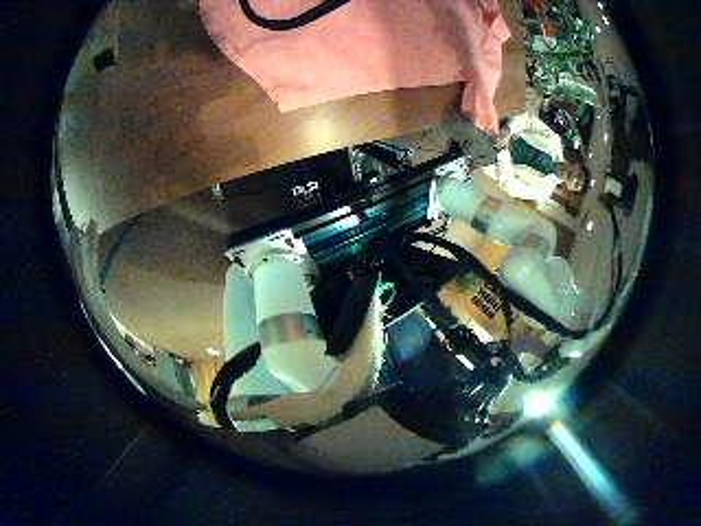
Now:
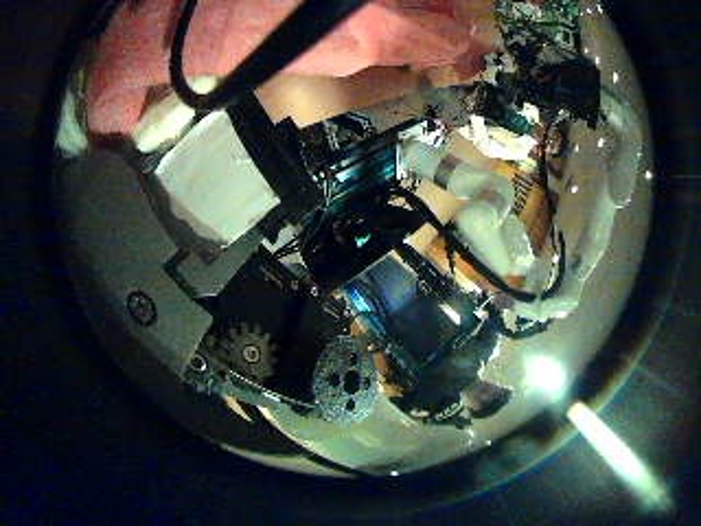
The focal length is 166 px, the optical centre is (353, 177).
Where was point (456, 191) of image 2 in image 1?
[498, 235]
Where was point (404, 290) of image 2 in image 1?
[417, 341]
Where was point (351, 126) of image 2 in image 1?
[383, 155]
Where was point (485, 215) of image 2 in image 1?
[531, 260]
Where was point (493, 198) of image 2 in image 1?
[537, 242]
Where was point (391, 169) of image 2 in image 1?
[422, 208]
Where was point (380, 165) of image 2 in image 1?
[412, 203]
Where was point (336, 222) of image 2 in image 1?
[353, 262]
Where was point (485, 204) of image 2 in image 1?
[530, 249]
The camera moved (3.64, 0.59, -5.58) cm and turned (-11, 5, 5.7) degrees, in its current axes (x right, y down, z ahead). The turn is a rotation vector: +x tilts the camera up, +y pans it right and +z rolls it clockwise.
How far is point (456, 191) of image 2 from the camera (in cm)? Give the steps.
In image 1: (498, 235)
Lens distortion: too large to triangulate
Estimated depth ≈ 36.1 cm
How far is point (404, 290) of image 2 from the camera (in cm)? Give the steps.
In image 1: (417, 341)
Lens distortion: too large to triangulate
Estimated depth ≈ 66.0 cm
